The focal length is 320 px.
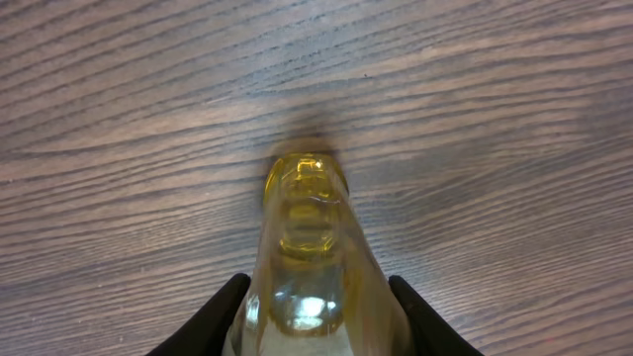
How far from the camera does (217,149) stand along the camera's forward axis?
0.580ft

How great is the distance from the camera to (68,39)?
16.2 cm

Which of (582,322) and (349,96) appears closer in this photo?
(349,96)

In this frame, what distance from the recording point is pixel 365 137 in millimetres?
178

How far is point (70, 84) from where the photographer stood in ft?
0.55

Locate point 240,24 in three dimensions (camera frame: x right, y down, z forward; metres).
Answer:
(-0.039, -0.079, 0.164)

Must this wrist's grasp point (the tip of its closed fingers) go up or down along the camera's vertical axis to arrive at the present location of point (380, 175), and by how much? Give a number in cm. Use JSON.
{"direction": "up", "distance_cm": 3.6}

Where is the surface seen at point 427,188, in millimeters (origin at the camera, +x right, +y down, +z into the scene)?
(64, 6, 186)

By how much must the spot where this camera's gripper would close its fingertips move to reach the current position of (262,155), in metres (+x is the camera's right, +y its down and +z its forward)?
(-0.030, -0.046, 0.083)

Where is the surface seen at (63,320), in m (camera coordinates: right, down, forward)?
(-0.156, 0.087, 0.195)

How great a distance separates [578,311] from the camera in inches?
8.16

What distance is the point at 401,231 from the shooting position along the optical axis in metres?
0.19

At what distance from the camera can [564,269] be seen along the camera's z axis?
0.658 feet

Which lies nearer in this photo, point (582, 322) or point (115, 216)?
point (115, 216)

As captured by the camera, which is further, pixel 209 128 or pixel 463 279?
pixel 463 279

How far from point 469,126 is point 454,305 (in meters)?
0.11

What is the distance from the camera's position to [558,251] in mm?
198

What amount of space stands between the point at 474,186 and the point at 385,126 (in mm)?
64

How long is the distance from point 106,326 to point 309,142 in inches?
6.68

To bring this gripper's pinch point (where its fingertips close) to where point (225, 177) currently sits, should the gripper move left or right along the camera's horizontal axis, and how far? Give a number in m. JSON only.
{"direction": "left", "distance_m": 0.051}

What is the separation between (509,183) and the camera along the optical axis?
0.19 metres

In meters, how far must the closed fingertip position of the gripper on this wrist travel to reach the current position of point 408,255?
0.12

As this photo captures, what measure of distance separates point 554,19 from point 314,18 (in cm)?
12.8

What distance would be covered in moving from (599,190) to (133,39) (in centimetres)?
27.6
